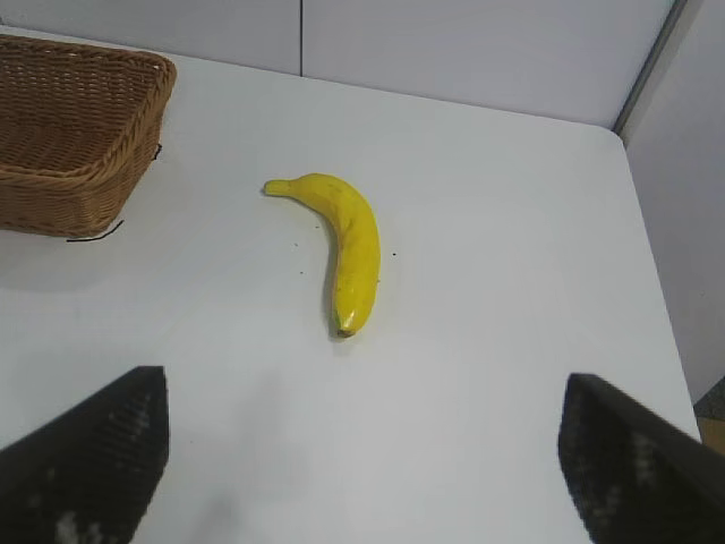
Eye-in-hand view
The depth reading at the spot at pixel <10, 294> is 432 mm.
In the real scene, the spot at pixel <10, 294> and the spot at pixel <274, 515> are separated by 260 mm, point to point.
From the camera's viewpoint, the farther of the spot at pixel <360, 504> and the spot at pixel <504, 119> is the spot at pixel <504, 119>.
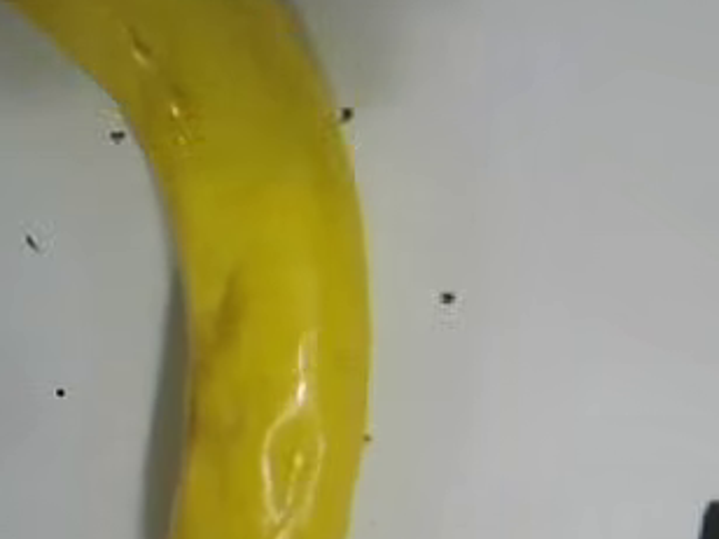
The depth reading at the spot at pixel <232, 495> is 227 mm.
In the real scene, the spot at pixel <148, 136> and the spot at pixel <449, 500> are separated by 104 mm, point to point.
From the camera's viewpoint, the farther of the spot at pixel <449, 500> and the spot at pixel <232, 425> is the spot at pixel <449, 500>.
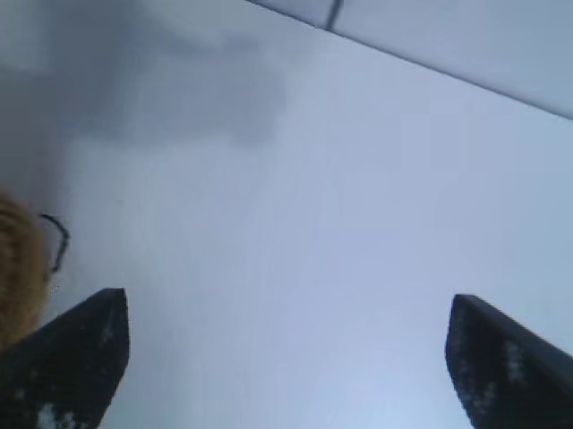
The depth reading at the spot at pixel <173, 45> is 285 mm.
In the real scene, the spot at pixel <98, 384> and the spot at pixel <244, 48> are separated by 230 mm, point to point.
